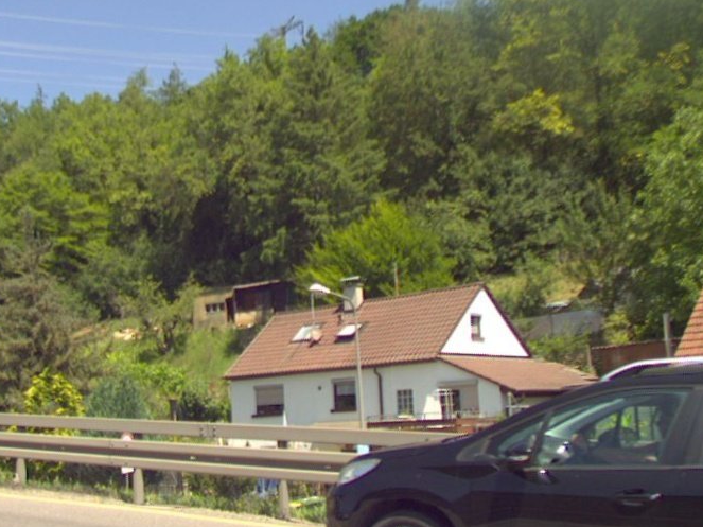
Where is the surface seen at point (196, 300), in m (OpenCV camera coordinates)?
(-10.38, 2.36, 70.54)

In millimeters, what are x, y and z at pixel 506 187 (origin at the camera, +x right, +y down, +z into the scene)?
(8959, -4385, 68176)

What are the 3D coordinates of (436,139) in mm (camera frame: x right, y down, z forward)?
(5087, -7736, 72012)

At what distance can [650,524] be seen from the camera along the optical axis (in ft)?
19.4

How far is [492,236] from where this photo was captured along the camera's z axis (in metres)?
66.9

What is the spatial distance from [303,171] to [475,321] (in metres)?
22.0

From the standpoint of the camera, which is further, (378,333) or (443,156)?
(443,156)

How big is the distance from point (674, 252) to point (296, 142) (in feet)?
86.0

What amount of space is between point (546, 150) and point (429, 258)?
23127 mm

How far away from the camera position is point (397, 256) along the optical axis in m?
55.2

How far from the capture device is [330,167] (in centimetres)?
6300

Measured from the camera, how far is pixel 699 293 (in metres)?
42.5

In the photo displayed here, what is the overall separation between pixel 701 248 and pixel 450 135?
98.8 feet

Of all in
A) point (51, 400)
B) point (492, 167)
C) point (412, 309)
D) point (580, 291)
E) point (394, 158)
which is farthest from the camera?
point (394, 158)

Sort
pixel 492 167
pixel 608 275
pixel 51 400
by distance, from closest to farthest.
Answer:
pixel 51 400 → pixel 608 275 → pixel 492 167

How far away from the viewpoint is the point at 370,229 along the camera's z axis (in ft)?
183

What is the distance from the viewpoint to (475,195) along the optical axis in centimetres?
5894

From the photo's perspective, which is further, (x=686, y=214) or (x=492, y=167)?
(x=492, y=167)

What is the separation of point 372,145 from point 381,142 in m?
8.76

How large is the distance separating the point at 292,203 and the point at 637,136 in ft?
72.7

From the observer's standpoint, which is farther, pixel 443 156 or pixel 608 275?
pixel 443 156

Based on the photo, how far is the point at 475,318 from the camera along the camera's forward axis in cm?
4306

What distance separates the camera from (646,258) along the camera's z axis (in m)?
48.6
